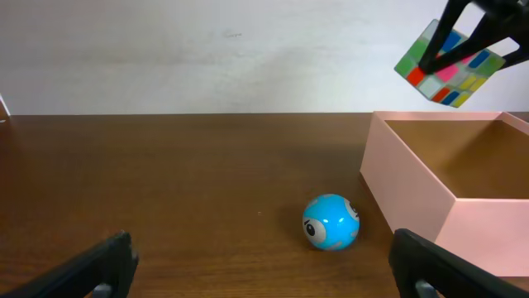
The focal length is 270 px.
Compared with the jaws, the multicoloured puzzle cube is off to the right.
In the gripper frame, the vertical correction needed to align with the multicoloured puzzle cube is 15 mm up.
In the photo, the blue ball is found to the right of the gripper.
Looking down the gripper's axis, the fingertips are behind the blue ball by 136 mm.
